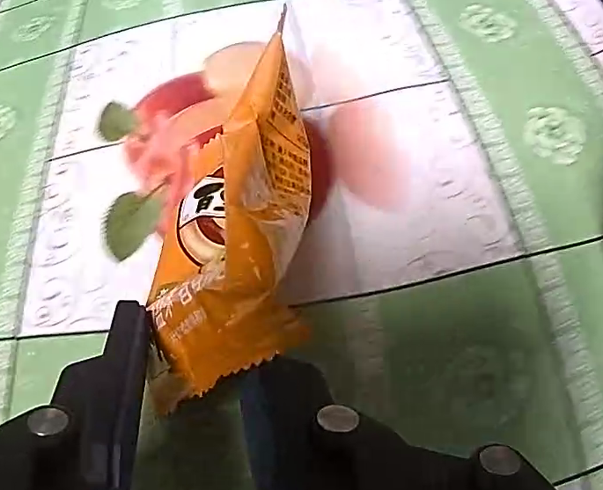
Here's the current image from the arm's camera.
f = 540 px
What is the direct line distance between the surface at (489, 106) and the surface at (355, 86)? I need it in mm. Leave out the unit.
45
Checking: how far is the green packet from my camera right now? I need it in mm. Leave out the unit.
Not in this picture
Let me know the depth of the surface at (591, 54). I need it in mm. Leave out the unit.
169
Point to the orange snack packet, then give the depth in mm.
(234, 233), 114 mm
